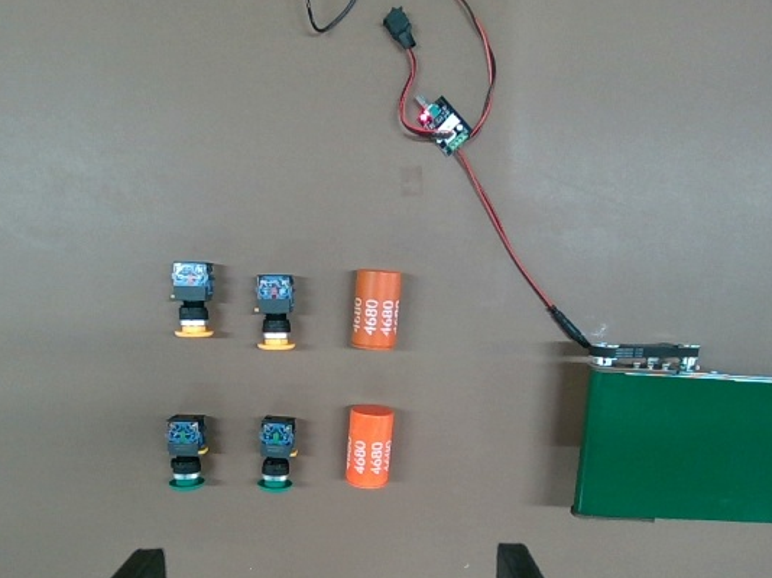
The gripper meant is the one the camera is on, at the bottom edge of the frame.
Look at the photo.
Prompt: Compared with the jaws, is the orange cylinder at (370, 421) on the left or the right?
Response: Right, no doubt.

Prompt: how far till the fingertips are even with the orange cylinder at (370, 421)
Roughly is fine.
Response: Roughly 41cm.

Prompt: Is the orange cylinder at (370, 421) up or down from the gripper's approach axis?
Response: Move the gripper down.

